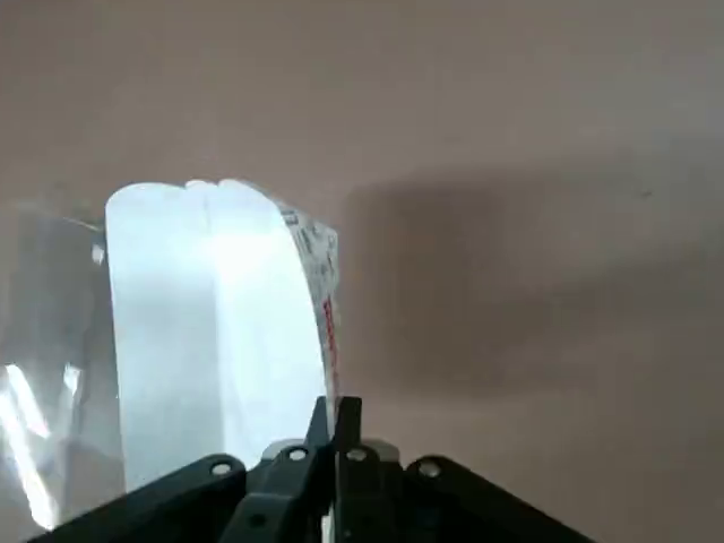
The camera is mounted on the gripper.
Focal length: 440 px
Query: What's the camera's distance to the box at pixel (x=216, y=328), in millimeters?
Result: approx. 196 millimeters
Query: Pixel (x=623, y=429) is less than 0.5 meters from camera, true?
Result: yes
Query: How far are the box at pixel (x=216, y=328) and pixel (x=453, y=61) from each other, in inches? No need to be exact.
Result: approx. 9 inches
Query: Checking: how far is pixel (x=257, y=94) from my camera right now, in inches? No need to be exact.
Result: approx. 13 inches
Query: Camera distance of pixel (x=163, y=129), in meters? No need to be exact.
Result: approx. 0.35 meters
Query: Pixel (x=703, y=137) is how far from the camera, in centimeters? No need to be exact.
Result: approx. 27 centimeters
